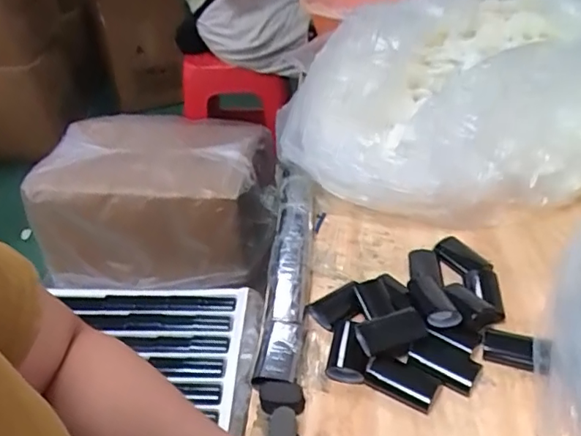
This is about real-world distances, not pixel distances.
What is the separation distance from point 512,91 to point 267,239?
30.41 inches

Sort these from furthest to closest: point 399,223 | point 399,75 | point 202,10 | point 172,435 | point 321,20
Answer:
point 202,10, point 321,20, point 399,75, point 399,223, point 172,435

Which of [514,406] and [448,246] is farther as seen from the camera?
[448,246]

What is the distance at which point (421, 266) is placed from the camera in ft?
1.929

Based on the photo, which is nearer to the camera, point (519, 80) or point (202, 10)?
point (519, 80)

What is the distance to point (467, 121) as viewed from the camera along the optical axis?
0.579 m

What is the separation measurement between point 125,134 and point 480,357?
1.213 meters

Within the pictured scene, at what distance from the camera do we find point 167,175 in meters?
1.311

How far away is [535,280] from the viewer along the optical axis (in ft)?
1.840

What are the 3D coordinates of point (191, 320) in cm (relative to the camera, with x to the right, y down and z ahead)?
(-16.8, 17.3, 90.8)

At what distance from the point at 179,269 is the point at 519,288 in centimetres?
94.2

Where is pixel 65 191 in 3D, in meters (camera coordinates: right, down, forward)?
(-0.562, -0.066, 1.345)

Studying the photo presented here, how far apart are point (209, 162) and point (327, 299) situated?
2.823 ft

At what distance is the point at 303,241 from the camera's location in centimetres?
60.7

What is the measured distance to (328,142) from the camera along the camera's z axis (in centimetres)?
69.6

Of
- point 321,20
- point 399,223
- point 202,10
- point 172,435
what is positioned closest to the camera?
point 172,435

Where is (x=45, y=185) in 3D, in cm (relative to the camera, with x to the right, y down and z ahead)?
(-62.2, -8.1, 136.2)

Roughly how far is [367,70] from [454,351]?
415 millimetres

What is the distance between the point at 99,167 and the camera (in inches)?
54.72

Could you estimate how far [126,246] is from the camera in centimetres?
136.0

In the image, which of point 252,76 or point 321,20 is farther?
point 252,76

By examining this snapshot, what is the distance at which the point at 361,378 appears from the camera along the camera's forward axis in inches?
18.61

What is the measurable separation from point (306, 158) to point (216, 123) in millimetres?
890
